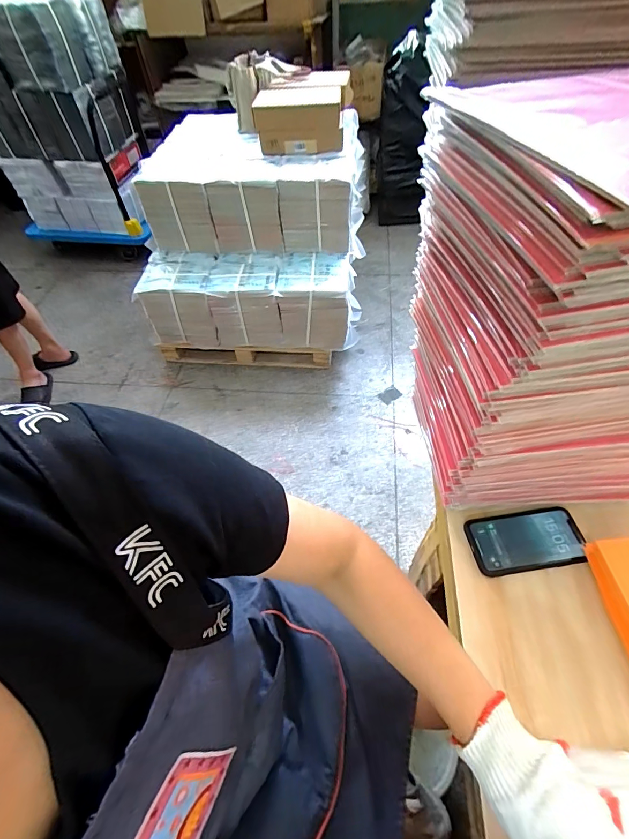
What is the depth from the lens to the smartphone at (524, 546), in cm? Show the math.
Edges: (471, 550), (580, 532)
Actual span parallel to the image plane ≈ 15.0 cm
Span in pixels = √((580 − 471)² + (550 − 532)²) = 110 px
Focal length ≈ 380 px
Distance from the camera = focal length × actual span ÷ span in pixels = 380 × 15.0 ÷ 110 = 51.8 cm
